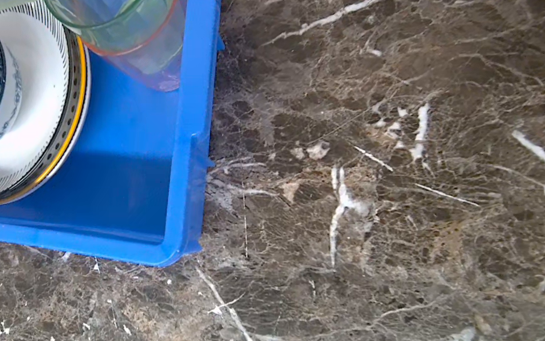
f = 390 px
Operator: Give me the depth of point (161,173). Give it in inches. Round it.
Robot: 13 in.
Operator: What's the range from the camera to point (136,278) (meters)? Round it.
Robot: 0.33 m.
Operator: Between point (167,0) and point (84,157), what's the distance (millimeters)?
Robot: 177 mm.
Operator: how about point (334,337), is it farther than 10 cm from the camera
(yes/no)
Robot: Yes.
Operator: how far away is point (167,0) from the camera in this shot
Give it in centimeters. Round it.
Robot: 24 cm.
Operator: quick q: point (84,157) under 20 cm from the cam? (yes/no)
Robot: No.
